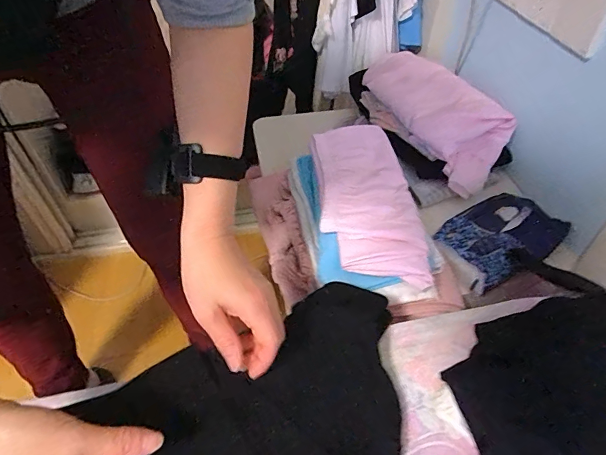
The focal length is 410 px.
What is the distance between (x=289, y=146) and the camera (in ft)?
3.194

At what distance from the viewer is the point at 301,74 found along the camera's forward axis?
1.082 m

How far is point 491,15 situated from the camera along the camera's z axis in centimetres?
66.3

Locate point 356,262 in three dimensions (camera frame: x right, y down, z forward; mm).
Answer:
(66, 43, 503)

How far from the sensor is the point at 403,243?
1.729 feet

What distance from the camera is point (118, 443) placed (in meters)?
0.311

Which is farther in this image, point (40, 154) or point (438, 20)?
point (40, 154)

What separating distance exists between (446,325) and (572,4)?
17.79 inches

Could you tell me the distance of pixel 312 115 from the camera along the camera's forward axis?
0.932m

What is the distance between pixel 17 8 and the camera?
457 mm

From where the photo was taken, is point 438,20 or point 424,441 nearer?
point 424,441

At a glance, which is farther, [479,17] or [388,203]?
[479,17]

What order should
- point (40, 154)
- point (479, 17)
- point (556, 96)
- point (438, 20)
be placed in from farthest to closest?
1. point (40, 154)
2. point (438, 20)
3. point (479, 17)
4. point (556, 96)

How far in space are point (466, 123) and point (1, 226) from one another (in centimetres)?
71.2

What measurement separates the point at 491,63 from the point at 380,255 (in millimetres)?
454

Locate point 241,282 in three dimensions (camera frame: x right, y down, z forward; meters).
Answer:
(-0.052, 0.046, 0.360)

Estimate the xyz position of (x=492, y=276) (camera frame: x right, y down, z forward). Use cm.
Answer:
(26.5, 6.7, 55.4)

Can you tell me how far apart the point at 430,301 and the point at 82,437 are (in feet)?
1.274

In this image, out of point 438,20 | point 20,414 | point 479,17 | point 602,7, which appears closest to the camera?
point 20,414

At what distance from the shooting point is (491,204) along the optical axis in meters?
0.637

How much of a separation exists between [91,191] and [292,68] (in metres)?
0.632

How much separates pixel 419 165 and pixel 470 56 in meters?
0.249

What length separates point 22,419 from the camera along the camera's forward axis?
292 mm
